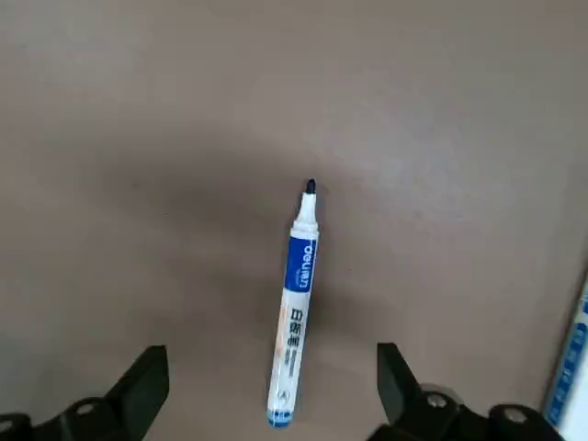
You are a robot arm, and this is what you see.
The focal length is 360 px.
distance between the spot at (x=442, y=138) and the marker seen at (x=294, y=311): 5 in
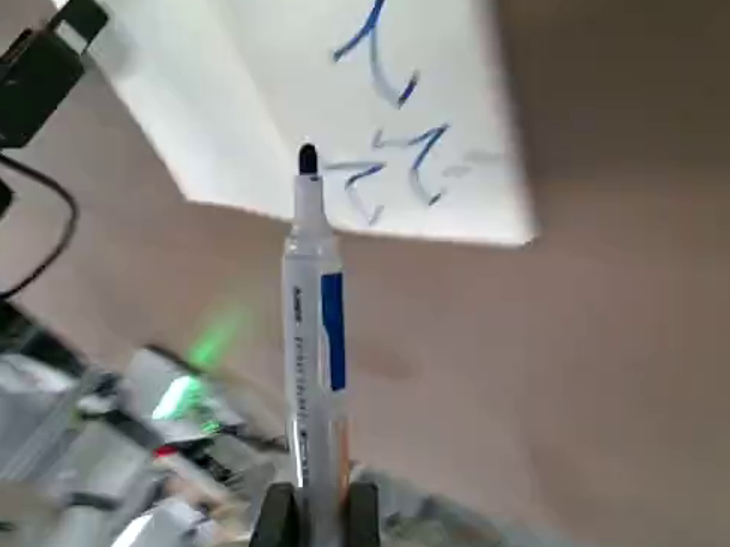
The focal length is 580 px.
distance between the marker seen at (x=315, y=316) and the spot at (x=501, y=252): 9 in
